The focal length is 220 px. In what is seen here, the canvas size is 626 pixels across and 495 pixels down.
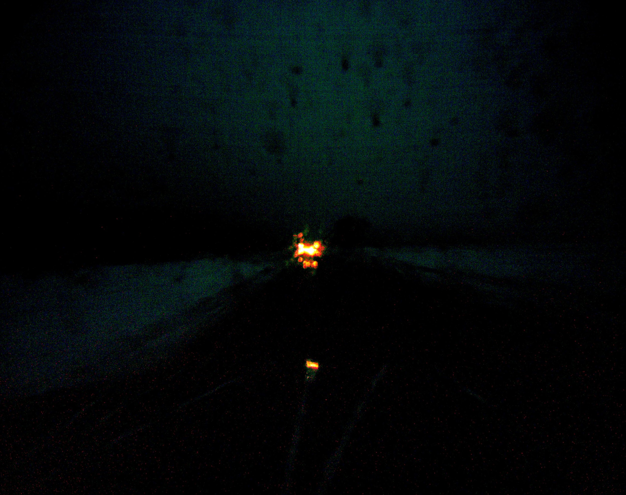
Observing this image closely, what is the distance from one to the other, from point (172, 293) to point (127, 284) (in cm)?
653

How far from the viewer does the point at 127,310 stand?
791 centimetres

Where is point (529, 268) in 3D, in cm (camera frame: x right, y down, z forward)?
(1264, 106, 1289)

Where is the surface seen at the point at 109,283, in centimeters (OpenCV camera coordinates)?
(-1469, 240, 1576)

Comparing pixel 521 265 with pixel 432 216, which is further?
pixel 521 265

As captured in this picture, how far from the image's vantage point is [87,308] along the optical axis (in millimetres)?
8291

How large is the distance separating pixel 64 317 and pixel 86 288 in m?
8.86

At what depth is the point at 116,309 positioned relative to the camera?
8.07m

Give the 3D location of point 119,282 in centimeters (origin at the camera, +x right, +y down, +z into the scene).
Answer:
(-1431, 239, 1612)

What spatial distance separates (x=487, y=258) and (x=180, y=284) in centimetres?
2473

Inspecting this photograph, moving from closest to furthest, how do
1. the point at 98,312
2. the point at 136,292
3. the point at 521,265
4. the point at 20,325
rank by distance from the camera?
the point at 20,325, the point at 98,312, the point at 136,292, the point at 521,265

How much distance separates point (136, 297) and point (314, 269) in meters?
10.7

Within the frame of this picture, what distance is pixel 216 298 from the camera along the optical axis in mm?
8669

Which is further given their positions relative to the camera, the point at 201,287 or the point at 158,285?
the point at 158,285

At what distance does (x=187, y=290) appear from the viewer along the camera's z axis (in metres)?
11.9

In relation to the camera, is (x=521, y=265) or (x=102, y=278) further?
(x=102, y=278)

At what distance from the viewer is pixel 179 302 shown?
28.7ft

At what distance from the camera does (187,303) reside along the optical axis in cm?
841

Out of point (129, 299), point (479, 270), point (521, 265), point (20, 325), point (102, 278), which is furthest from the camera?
point (102, 278)

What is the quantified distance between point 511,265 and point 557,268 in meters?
2.59

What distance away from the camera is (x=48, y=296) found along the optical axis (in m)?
11.4

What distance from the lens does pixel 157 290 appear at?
12.0 m

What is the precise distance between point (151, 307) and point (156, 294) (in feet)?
9.59
